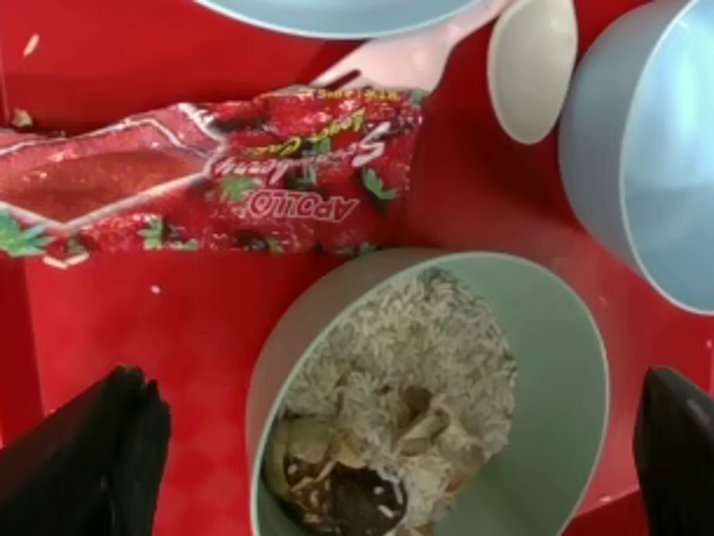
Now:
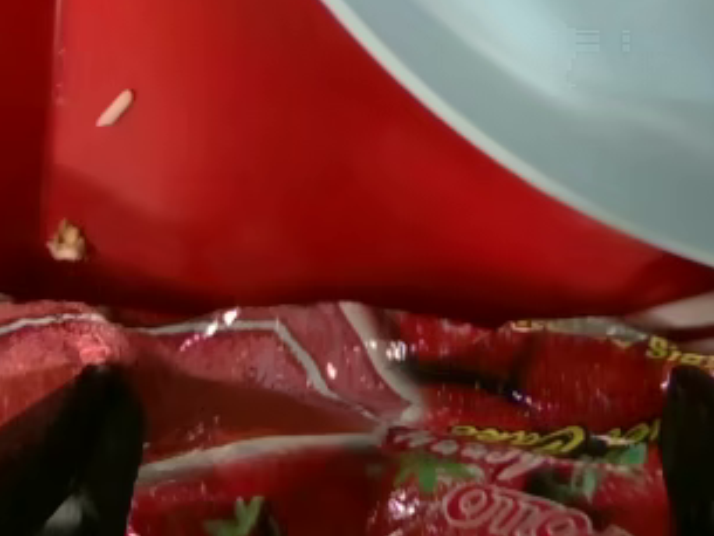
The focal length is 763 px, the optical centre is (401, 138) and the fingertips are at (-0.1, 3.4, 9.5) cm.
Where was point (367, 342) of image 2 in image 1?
[195, 117]
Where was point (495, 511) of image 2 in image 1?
[274, 204]
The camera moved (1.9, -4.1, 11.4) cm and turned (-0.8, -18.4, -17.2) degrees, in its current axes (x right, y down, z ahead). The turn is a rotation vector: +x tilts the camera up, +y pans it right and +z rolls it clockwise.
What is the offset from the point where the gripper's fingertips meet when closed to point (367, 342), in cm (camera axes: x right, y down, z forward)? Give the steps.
Same point in image 1: (195, 117)
Lens distortion: small
Corrected for the turn = (195, 117) rotated by (0.8, 18.4, 17.2) degrees = (458, 85)
Disparity in y = 85 - 342 = -257 px
Pixels from centre = 85 - 138 = -53 px
Depth = (focal length * move down - pixels from centre * move ahead) / disparity = (763 * (-4.1) - (-53) * 11.4) / (-257) = (-3128.3 - (-604.2)) / (-257) = -2524.1 / (-257) = 9.8 cm
Right of the camera = (x - centre x) * depth / focal length = (367 - 401) * 9.8 / 763 = -0.4 cm
Down from the camera = (y - centre y) * depth / focal length = (342 - 138) * 9.8 / 763 = 2.6 cm
From the fingertips = (right, down, depth) - fingertips = (-0.4, 2.6, 9.8) - (-0.1, 3.4, 9.5) = (-0.3, -0.8, 0.3) cm
If I closed now, would that point be between the fingertips? maybe
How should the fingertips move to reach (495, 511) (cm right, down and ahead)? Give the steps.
Same point in image 1: (274, 204)
Lens distortion: small
Corrected for the turn = (274, 204) rotated by (0.8, 18.4, 17.2) degrees = (505, 189)
Disparity in y = 189 - 511 = -322 px
Pixels from centre = 189 - 138 = 51 px
Depth = (focal length * move down - pixels from centre * move ahead) / disparity = (763 * (-4.1) - 51 * 11.4) / (-322) = (-3128.3 - 581.4) / (-322) = -3709.7 / (-322) = 11.5 cm
Right of the camera = (x - centre x) * depth / focal length = (495 - 401) * 11.5 / 763 = 1.4 cm
Down from the camera = (y - centre y) * depth / focal length = (511 - 138) * 11.5 / 763 = 5.6 cm
From the fingertips = (right, down, depth) - fingertips = (1.4, 5.6, 11.5) - (-0.1, 3.4, 9.5) = (1.5, 2.2, 2.0) cm
If I closed now, would that point be between the fingertips? no
